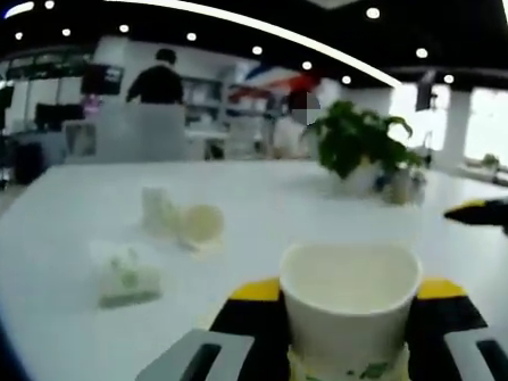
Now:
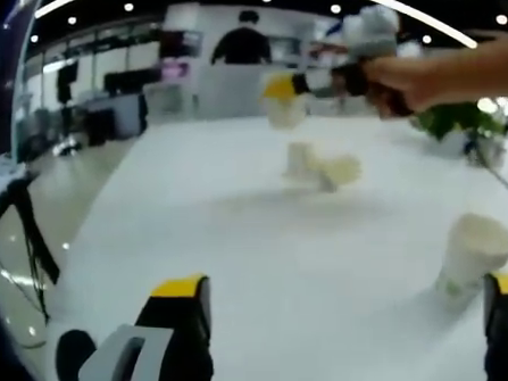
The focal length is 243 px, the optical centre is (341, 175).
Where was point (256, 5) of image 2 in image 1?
[180, 44]
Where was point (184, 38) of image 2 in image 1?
[107, 73]
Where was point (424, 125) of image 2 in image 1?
[324, 161]
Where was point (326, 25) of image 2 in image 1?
[247, 68]
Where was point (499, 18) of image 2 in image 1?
[419, 52]
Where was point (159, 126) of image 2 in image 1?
[60, 168]
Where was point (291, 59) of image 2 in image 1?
[211, 103]
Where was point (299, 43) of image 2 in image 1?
[220, 87]
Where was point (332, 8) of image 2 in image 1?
[253, 49]
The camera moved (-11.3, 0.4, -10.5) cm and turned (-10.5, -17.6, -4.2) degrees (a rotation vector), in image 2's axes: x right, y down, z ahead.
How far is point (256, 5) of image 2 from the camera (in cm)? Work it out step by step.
In image 1: (180, 44)
Lens distortion: too large to triangulate
Depth ~ 397.1 cm
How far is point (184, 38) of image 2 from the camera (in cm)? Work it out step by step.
In image 1: (107, 73)
Lens distortion: too large to triangulate
Depth ~ 207.6 cm
